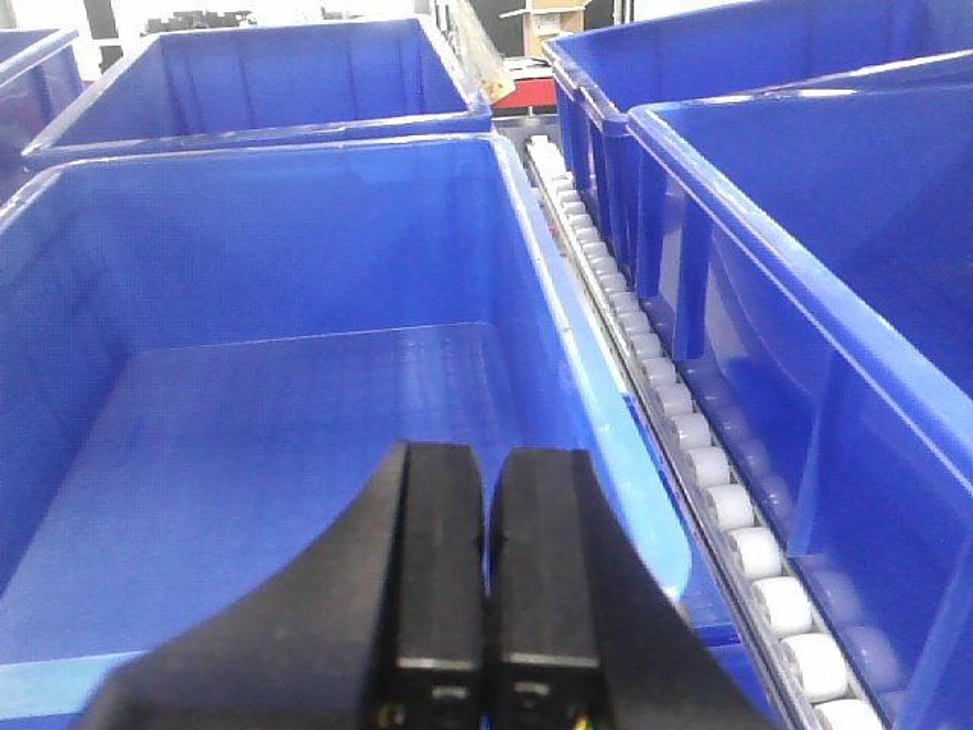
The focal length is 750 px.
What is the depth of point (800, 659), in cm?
38.0
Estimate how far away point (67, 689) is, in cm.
19.7
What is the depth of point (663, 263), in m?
0.604
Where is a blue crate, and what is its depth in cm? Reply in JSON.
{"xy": [356, 79], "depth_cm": 101.6}
